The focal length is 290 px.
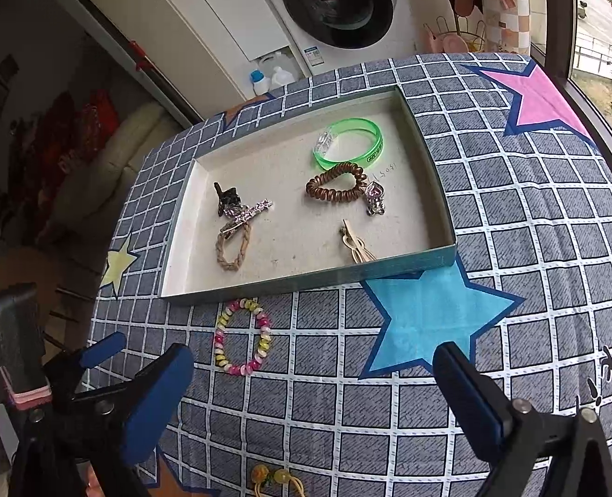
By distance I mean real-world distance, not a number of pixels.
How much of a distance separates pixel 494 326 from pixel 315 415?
0.154 meters

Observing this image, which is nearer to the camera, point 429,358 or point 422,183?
point 429,358

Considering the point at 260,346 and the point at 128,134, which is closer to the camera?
the point at 260,346

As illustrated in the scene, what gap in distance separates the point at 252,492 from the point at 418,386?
17.5 cm

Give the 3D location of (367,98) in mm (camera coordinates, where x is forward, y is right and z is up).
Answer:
(294, 70, 175)

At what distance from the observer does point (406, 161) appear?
0.261m

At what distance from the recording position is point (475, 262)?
0.649ft

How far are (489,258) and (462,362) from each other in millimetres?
149

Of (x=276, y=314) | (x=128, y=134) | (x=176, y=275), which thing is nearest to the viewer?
(x=276, y=314)

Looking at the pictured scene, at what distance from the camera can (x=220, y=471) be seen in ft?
0.657

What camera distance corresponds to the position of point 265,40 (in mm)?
1128

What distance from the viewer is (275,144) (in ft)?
1.164

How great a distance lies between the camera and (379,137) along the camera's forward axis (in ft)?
0.882

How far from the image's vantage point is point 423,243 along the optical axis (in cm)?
22.0

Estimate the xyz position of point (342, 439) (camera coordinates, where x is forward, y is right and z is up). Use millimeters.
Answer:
(180, 27, -144)

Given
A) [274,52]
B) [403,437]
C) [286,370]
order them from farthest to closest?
[274,52] → [286,370] → [403,437]

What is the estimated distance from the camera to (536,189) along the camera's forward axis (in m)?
0.194

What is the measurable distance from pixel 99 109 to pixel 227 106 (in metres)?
0.822

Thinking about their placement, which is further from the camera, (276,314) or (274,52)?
(274,52)

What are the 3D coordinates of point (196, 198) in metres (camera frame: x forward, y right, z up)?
(0.364, -0.149, 0.069)

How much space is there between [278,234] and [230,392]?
0.526 feet

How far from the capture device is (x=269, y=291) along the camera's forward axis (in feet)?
0.817

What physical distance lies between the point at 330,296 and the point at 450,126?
0.223m
